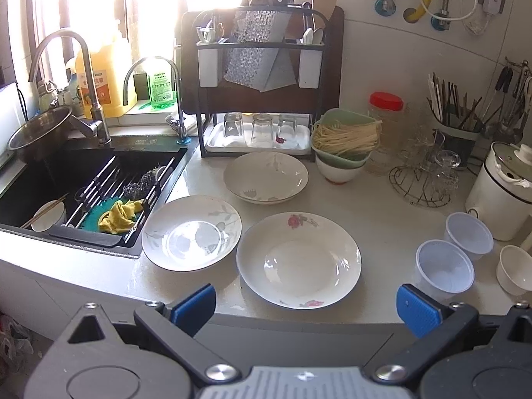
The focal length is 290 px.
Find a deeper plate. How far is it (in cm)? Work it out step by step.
Position in the image: (266, 177)
Edge pixels: (223, 178), (308, 178)
Span in the image = 308 - 223 = 85 px
Physical span ≈ 18.8 cm
Depth = focal length × physical span / span in the image = 290 × 18.8 / 85 = 64.1 cm
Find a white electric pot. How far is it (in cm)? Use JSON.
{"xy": [508, 189], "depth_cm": 51.6}
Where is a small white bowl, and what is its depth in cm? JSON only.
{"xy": [518, 269], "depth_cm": 52.0}
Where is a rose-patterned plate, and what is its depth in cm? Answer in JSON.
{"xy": [299, 260], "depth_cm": 50.6}
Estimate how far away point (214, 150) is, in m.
0.71
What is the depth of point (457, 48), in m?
0.64
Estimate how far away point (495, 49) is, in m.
0.62
